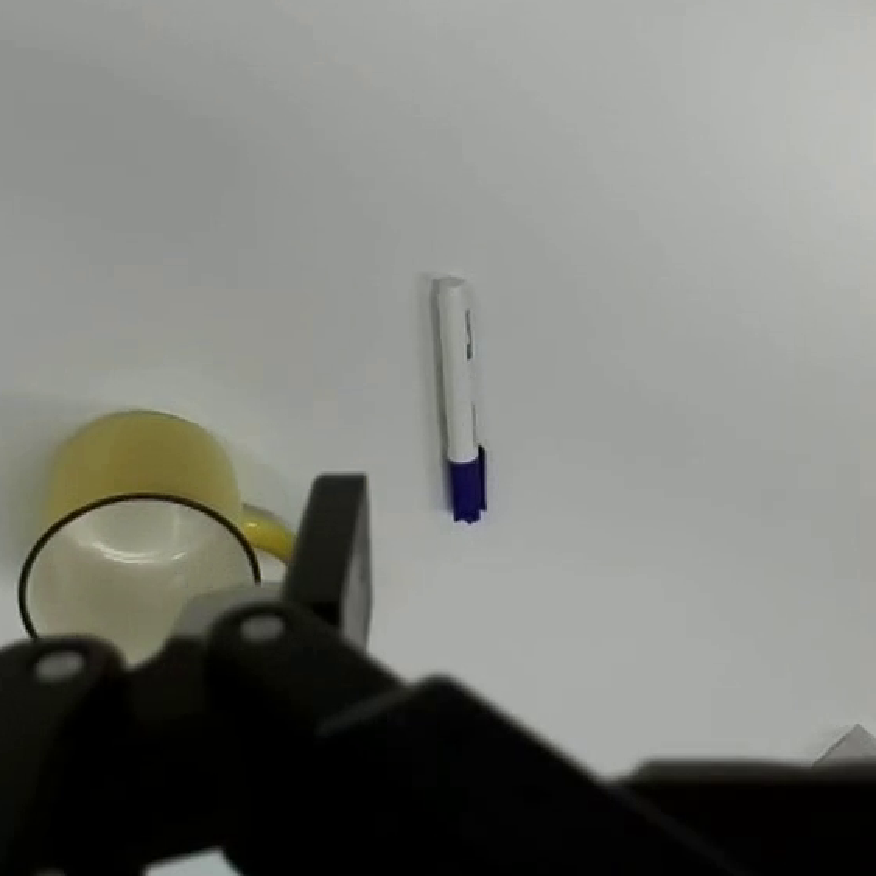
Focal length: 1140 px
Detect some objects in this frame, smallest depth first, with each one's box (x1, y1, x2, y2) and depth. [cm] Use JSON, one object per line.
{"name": "yellow mug", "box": [19, 411, 294, 661], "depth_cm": 54.2}
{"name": "white marker pen", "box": [434, 277, 487, 523], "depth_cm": 57.0}

